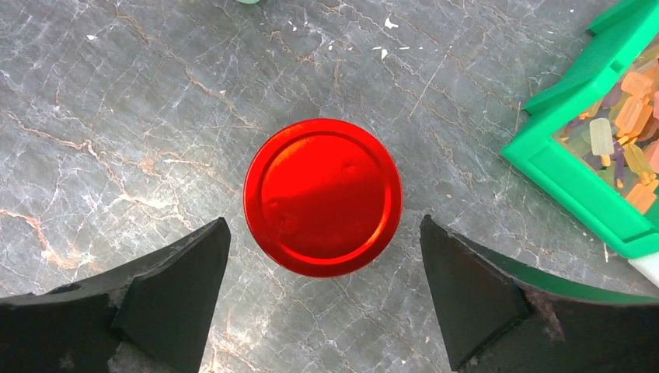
Quick one: depth of the surface at (102, 198)? No need to be exact. 0.24 m.
Quick one: depth of the surface at (203, 273)? No need to be exact. 0.12 m.
Quick one: depth of the surface at (413, 30)? No need to be exact. 0.27 m.
Quick one: depth of the surface at (283, 78)? No need to be exact. 0.26 m.
Quick one: depth of the surface at (133, 205)? No need to be exact. 0.24 m.
Quick one: depth of the surface at (526, 229)? No need to be exact. 0.26 m.
